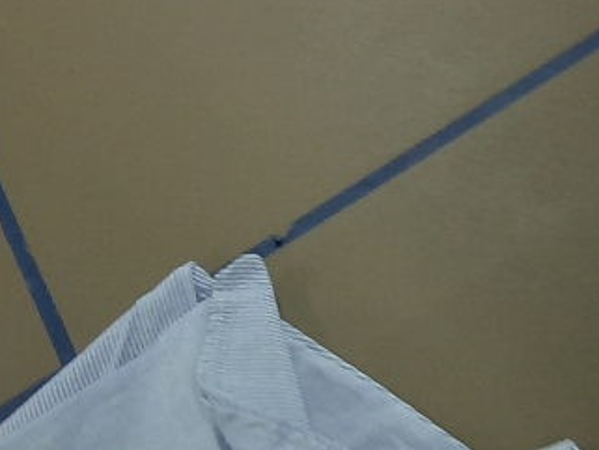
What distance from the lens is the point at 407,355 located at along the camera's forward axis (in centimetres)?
40.2

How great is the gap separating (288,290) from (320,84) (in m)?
0.127

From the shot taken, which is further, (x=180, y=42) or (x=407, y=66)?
(x=180, y=42)

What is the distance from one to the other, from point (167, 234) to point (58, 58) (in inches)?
6.35

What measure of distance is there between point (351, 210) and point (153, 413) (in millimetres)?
142

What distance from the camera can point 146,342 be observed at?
440 millimetres

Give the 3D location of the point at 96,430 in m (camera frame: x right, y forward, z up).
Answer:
(-0.099, 0.423, -0.100)

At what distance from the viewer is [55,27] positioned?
0.582m

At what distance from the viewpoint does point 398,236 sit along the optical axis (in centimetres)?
43.4

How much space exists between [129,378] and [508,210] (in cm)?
20.5

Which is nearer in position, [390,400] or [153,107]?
[390,400]

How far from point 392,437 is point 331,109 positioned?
0.630 ft

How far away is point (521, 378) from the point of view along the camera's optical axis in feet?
1.250

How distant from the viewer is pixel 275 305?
16.76 inches

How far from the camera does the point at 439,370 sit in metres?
0.395

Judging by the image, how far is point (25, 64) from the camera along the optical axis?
574mm

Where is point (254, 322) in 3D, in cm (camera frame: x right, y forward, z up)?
(-2.2, 42.3, -4.8)

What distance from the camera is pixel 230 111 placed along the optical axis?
0.506 m

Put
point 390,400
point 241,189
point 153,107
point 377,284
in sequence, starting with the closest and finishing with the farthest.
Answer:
point 390,400
point 377,284
point 241,189
point 153,107

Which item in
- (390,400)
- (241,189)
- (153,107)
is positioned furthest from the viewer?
(153,107)

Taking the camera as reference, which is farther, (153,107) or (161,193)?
(153,107)

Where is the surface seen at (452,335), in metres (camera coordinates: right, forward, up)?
(0.072, 0.401, -0.052)

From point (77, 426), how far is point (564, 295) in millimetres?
243
